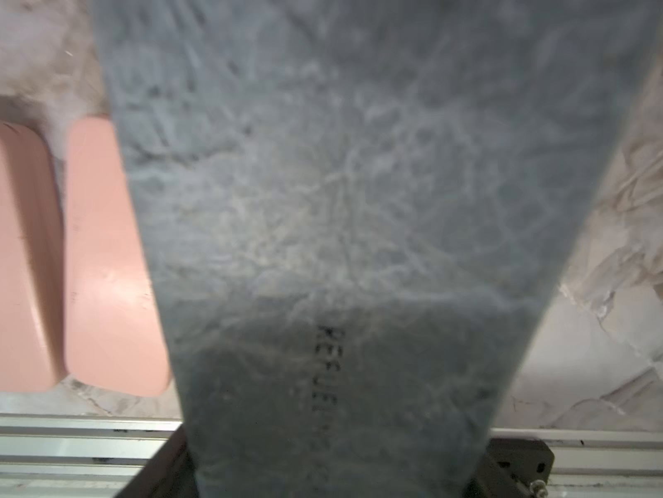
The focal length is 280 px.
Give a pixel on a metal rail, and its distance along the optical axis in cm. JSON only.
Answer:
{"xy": [35, 434], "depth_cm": 22.7}

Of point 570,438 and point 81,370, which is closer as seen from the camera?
point 81,370

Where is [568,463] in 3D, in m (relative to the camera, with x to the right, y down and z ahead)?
(0.195, 0.165, 0.240)

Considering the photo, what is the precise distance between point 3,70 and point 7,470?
30.6cm

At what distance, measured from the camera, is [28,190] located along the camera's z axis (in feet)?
0.51

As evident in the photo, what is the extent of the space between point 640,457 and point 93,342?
1.473 feet

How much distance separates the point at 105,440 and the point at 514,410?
13.65 inches

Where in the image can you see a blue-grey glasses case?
(336, 194)

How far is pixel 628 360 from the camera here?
0.761 feet

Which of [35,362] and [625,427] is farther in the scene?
[625,427]

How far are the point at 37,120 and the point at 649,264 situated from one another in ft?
1.38

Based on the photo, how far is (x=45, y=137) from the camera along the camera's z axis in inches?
6.61

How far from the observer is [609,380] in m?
0.24

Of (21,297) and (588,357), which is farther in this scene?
(588,357)

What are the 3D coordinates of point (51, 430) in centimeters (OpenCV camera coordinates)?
(-23.8, 14.4, 22.6)

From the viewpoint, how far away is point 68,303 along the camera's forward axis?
165 mm

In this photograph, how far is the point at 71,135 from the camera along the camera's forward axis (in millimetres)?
141

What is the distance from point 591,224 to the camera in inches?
7.88

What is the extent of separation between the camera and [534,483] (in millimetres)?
240
